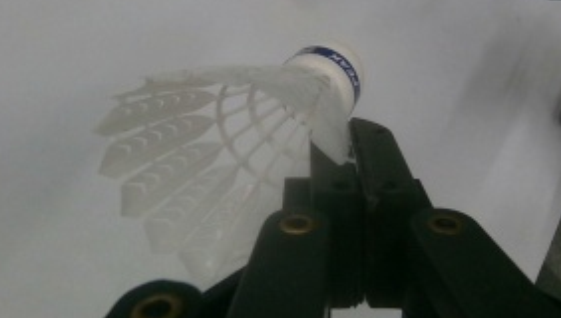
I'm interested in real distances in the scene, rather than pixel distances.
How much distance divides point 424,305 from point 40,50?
24.7 centimetres

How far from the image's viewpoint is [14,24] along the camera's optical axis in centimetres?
24.2

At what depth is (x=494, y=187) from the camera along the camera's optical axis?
0.998ft

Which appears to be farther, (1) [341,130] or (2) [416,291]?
(1) [341,130]

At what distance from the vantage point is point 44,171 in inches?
8.80

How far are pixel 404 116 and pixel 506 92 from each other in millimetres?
106

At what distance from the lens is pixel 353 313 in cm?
24.6

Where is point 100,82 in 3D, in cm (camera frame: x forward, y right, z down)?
(24.6, -10.1, -4.3)

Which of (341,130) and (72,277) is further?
(72,277)

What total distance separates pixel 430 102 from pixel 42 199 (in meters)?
0.253

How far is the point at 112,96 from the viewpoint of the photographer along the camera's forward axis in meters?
0.245

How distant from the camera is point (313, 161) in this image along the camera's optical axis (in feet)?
0.319

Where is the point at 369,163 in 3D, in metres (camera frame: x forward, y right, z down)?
(0.092, 0.019, 0.001)

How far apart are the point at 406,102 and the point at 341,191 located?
24.0 cm

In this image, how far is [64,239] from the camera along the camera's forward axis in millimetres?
217

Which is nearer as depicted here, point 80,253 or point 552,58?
point 80,253

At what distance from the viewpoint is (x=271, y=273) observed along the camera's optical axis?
0.064m
